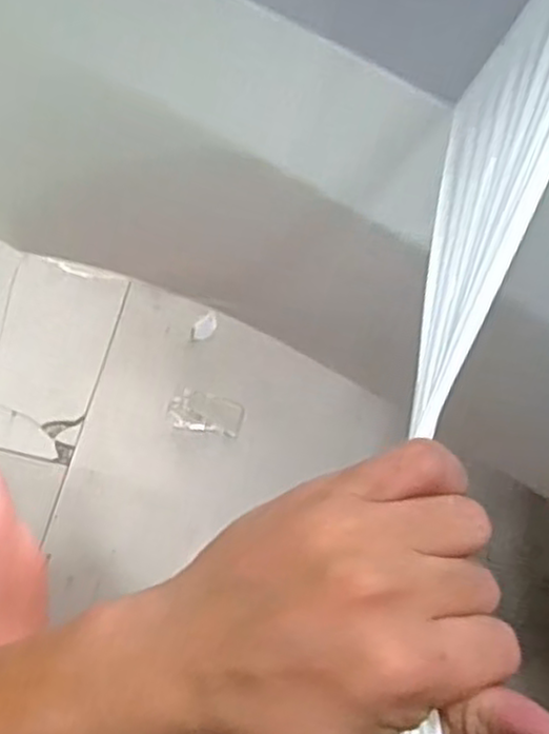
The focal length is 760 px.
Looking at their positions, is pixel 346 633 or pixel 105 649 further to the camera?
pixel 105 649

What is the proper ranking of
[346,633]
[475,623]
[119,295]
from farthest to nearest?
[119,295] > [475,623] > [346,633]

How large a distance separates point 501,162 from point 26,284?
3.634 feet

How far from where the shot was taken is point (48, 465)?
40.44 inches

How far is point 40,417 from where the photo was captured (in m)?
1.084

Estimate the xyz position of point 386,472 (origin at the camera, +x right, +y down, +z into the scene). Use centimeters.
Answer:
(3.3, 3.3, 23.2)

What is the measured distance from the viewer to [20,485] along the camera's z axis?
3.256ft

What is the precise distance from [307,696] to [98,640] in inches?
3.16

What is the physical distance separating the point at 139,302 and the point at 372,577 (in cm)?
112.0

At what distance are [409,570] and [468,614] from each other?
0.081 feet

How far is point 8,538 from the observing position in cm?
62.4

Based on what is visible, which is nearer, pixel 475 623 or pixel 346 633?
pixel 346 633

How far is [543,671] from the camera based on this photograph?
36.08 inches

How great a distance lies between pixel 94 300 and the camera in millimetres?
1272

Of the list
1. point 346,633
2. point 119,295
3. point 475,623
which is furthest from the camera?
point 119,295

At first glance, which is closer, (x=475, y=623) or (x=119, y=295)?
(x=475, y=623)

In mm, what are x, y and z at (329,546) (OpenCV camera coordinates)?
(15, 52, 215)

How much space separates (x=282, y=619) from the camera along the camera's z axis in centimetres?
20.9

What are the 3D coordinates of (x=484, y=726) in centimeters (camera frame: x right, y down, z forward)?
(5.9, 10.1, 20.8)

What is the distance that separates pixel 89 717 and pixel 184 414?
91.6cm

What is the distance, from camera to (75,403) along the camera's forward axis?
3.662ft

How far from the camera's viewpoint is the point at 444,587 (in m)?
0.220
